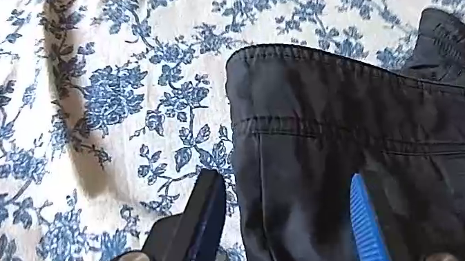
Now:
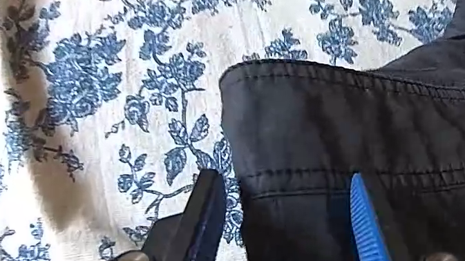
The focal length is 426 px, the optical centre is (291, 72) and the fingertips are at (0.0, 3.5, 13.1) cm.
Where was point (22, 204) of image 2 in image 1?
[61, 182]
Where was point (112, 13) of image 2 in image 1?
[136, 52]
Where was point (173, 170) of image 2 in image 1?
[180, 162]
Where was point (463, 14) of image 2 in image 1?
[421, 50]
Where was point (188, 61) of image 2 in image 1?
[196, 87]
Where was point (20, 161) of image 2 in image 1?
[62, 150]
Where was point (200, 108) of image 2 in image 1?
[203, 119]
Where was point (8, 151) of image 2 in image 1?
[53, 143]
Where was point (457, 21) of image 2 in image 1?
[415, 55]
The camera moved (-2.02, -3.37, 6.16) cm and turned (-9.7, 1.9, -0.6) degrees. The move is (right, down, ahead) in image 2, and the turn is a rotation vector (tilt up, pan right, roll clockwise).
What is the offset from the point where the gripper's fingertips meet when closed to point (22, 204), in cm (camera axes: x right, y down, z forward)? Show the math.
Same point in image 1: (61, 182)
Lens distortion: too large to triangulate
Depth ~ 15.5 cm
Right of the camera ~ -12.0 cm
Down from the camera ~ 5.8 cm
From the fingertips = (right, down, depth) - fingertips = (-12.0, 5.8, 15.5) - (0.0, 3.5, 13.1) = (-12.0, 2.3, 2.4) cm
Would closing now pinch that exact spot? no
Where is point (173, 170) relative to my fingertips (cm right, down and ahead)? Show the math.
Same point in image 1: (180, 162)
Lens distortion: small
With the camera's turn undone = (180, 162) rotated by (9.7, -1.9, 0.6) degrees = (167, 88)
Shift in y = 88 - 170 = -82 px
Pixels from centre = 88 - 72 = 16 px
Depth = (focal length * move down - pixels from centre * move ahead) / shift = (426 * (-3.37) - 16 * 6.16) / (-82) = (-1435.62 - 98.56) / (-82) = -1534.18 / (-82) = 18.7 cm
Right of the camera ~ -5.5 cm
Down from the camera ~ 4.5 cm
From the fingertips = (right, down, depth) - fingertips = (-5.5, 4.5, 18.7) - (0.0, 3.5, 13.1) = (-5.5, 1.0, 5.6) cm
Would closing now pinch that exact spot? no
